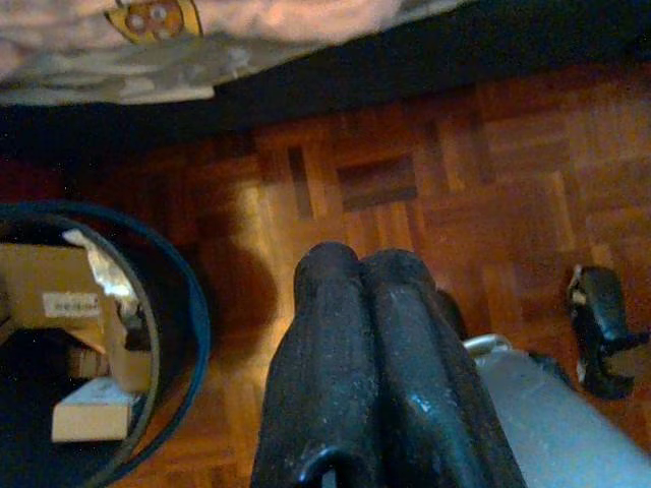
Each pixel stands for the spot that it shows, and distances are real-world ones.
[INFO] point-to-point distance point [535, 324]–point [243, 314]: 0.47 metres
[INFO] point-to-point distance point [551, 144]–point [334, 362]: 0.72 metres
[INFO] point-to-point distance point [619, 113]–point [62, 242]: 0.82 metres
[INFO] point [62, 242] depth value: 0.49 metres
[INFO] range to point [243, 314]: 0.68 metres
